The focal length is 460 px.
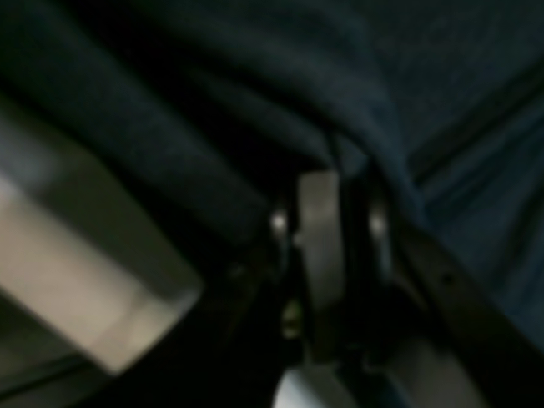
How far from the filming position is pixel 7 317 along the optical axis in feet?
3.345

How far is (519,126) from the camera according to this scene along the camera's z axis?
0.477 ft

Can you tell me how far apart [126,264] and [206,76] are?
82 millimetres

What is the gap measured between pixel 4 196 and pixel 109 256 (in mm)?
47

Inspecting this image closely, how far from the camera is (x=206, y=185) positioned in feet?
0.497

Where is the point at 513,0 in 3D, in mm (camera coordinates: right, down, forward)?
(84, -71, 154)

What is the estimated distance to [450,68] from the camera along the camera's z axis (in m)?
0.156

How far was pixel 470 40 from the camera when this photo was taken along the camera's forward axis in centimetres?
15.5

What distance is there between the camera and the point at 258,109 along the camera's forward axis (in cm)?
14.6

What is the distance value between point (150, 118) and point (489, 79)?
0.375 ft

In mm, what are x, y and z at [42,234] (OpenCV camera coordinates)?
(-88, 13, 195)

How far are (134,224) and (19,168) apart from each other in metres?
0.050

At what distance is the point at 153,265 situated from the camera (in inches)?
7.34

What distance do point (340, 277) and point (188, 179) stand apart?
0.072 meters

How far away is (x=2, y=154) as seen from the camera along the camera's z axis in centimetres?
19.7

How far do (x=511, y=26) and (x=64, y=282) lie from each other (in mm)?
193

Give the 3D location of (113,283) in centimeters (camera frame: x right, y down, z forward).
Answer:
(-6.1, 3.2, 18.9)

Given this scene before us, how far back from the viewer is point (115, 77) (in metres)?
0.159
